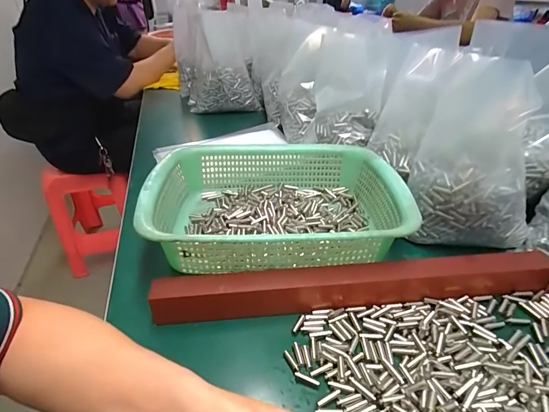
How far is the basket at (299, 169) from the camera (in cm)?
41.9
